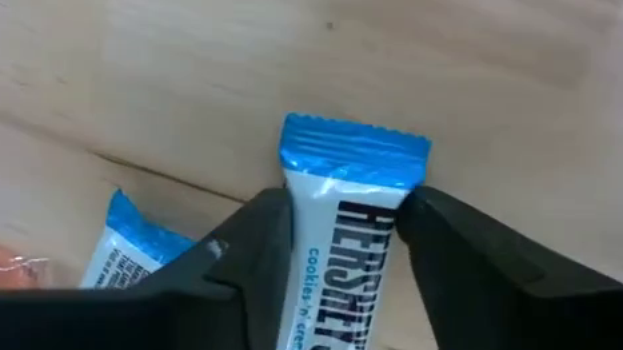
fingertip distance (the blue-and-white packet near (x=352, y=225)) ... 1.1 centimeters
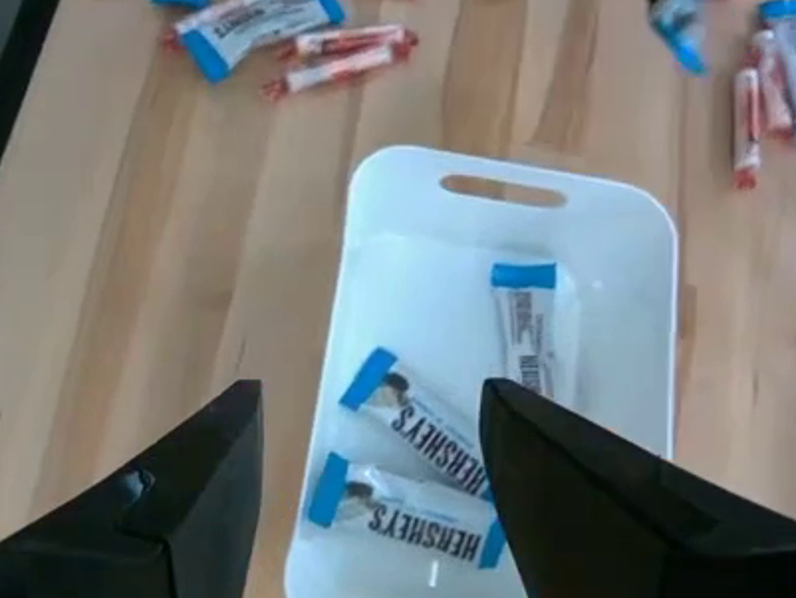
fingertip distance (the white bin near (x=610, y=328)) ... 23.5 centimeters
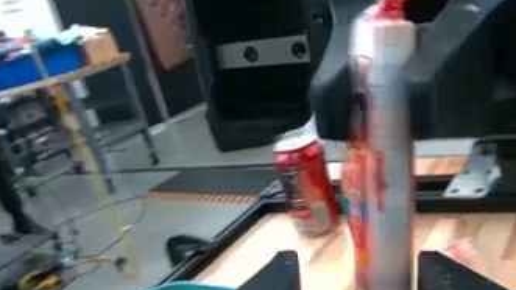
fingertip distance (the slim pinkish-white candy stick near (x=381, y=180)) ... 2.4 centimeters
